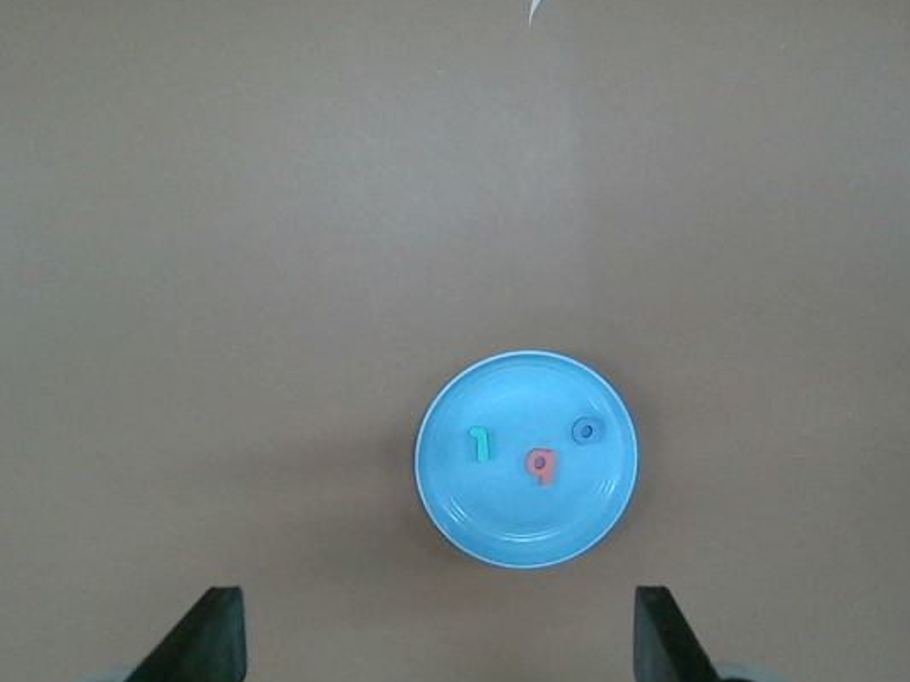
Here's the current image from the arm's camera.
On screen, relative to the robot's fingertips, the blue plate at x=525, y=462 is higher.
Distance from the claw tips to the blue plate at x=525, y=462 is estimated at 44.5 cm.
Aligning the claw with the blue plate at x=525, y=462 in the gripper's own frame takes 4.8 cm to the right and 7.8 cm down.
